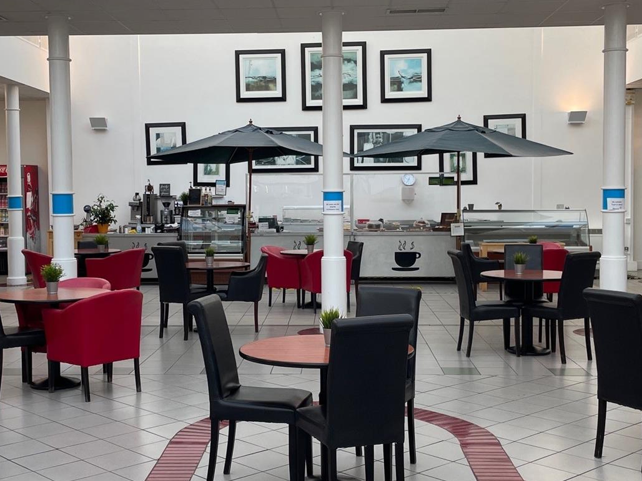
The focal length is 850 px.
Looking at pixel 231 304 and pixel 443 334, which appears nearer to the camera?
pixel 443 334

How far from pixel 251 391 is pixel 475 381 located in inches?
109

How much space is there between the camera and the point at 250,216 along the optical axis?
11733 millimetres

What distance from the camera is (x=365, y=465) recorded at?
434cm

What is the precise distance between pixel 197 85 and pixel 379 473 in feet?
35.5

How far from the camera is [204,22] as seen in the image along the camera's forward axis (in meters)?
8.77

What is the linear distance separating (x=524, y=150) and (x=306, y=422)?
6865 mm

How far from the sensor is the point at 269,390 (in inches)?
171

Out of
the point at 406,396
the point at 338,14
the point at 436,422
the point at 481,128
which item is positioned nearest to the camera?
the point at 406,396

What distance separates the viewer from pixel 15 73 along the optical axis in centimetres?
1245

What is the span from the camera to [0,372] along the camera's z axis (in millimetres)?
5883

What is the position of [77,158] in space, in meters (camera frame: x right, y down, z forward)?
(-4.15, -1.41, 14.40)

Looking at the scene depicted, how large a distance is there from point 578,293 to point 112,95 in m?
9.60

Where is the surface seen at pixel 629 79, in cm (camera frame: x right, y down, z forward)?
(476, -249, 1334)

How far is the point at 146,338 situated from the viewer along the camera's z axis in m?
8.47

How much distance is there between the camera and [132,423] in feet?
17.7

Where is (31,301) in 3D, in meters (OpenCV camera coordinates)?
(-2.00, 0.42, 5.82)

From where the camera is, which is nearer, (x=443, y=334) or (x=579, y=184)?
(x=443, y=334)

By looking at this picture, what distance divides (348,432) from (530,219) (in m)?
9.16

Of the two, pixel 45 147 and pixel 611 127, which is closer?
pixel 611 127

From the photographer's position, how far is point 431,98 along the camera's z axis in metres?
14.2

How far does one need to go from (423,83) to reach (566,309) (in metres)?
7.74

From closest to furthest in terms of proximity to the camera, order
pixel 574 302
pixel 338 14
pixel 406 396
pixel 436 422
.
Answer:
pixel 406 396
pixel 436 422
pixel 574 302
pixel 338 14
